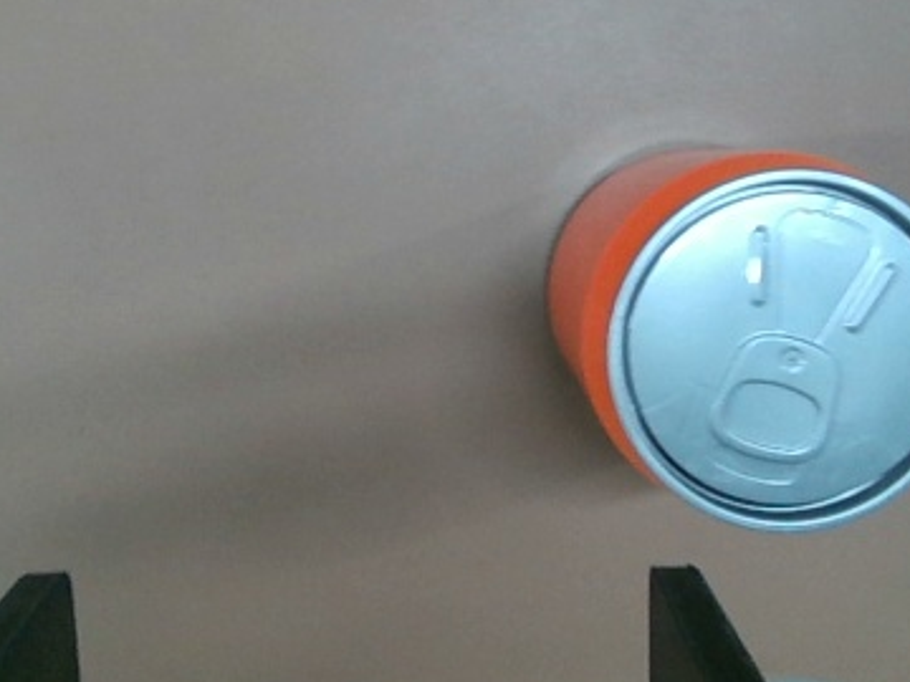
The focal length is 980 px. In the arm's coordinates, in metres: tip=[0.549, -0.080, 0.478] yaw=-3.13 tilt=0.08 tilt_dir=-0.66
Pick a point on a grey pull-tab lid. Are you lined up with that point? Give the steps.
Grey pull-tab lid: pixel (789, 352)
Where the gripper would land: (453, 271)
Offset right in the picture ≈ 0.158 m
Offset up in the picture ≈ -0.017 m
Picture right, in the arm's axes = (cos(yaw), sin(yaw)) = (cos(-3.13), sin(-3.13)) = (-1.000, -0.012)
Picture up, in the arm's axes = (-sin(yaw), cos(yaw)) = (0.012, -1.000)
Move = offset right · picture right + offset up · picture up = 0.158 · (-1.000, -0.012) + (-0.017) · (0.012, -1.000) = (-0.158, 0.015) m
Target = tip + move = (0.549, -0.080) + (-0.158, 0.015) = (0.391, -0.065) m
Length of the move = √((-0.158)² + 0.015²) = 0.159 m
Lined up (within 0.02 m)? 0.159 ≥ 0.02, so no
